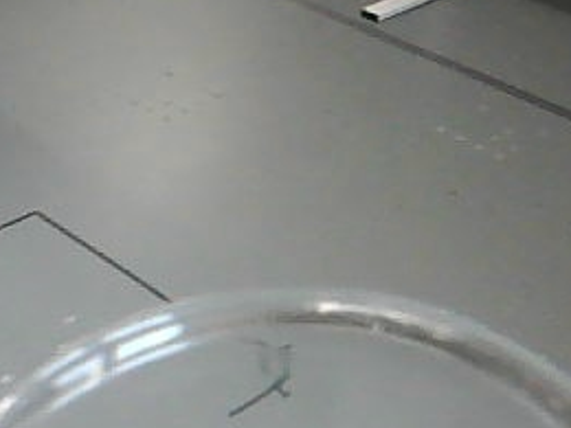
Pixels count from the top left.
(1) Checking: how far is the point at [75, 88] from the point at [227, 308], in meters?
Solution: 2.5 m.
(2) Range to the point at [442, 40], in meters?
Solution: 2.8 m.
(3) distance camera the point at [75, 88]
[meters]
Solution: 2.5 m.
